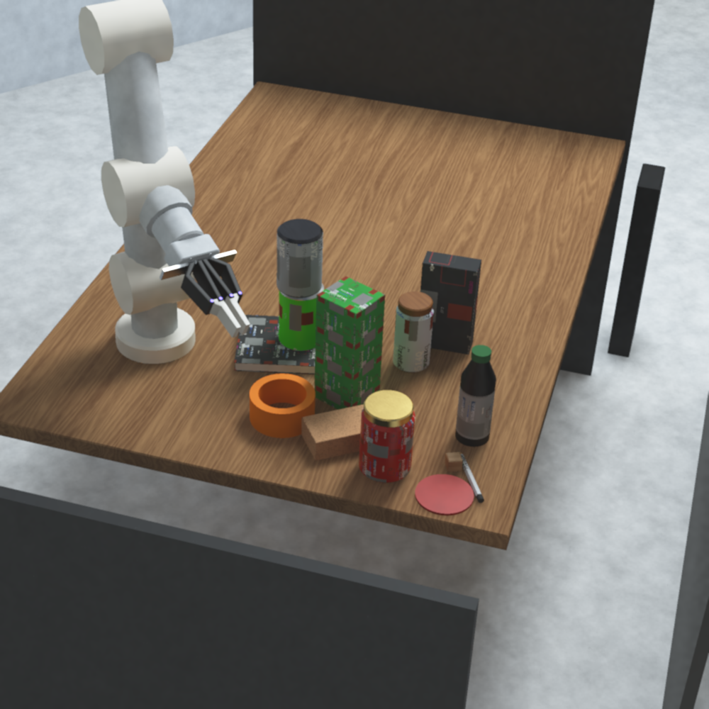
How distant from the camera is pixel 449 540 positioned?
115.07 inches

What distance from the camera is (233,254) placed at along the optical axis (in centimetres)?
208.1

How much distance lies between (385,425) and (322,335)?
221 mm

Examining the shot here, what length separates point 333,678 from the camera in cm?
177.0

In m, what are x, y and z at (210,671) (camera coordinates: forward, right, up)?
(1.832, -0.188, -0.415)

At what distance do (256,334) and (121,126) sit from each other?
18.21 inches

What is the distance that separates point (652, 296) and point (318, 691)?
2162 mm

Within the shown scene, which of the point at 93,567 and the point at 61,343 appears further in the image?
the point at 61,343

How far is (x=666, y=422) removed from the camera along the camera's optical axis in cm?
326.8

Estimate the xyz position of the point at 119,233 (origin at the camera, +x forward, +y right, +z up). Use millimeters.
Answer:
(3861, -650, 334)

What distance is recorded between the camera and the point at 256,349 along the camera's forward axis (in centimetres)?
233.6

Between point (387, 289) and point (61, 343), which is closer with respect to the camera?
point (61, 343)

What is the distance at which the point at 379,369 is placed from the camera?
88.01 inches

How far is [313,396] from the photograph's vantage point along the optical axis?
86.16 inches

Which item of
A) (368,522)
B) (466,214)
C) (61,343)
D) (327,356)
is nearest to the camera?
(327,356)

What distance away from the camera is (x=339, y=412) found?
2.18 meters

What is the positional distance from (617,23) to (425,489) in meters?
1.27
